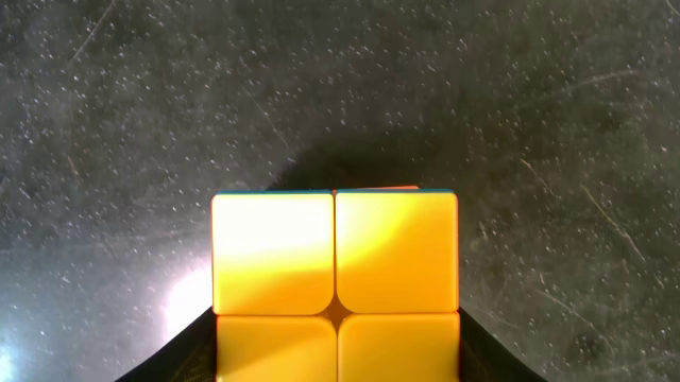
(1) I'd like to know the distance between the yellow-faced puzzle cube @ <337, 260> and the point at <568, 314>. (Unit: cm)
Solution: 9.8 centimeters
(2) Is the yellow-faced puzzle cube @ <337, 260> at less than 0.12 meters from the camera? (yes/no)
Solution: yes
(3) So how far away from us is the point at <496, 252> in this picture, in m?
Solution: 0.118 meters
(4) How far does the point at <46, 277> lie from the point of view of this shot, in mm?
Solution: 118 millimeters
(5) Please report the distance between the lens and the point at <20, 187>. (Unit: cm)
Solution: 11.8 centimeters
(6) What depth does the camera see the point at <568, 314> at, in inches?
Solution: 4.6 inches
